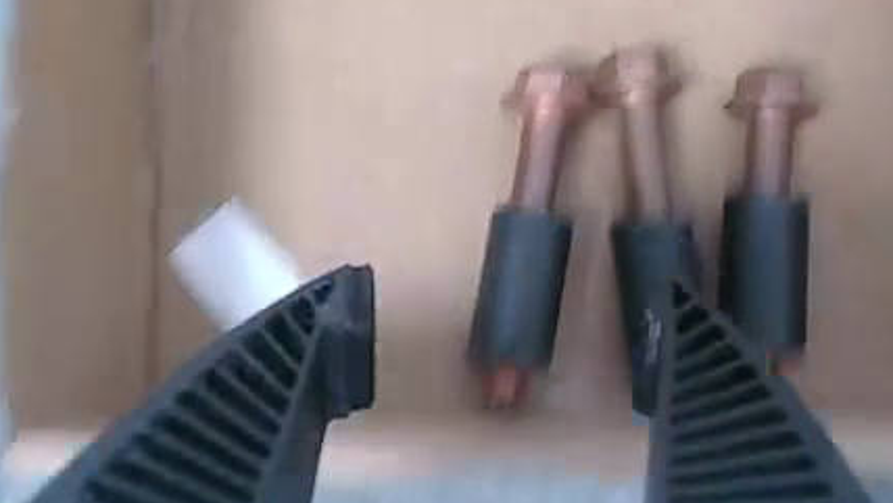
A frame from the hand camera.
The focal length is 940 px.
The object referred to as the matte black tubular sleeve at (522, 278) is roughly 0.033 metres long.
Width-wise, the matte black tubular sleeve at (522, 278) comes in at 0.017 metres.
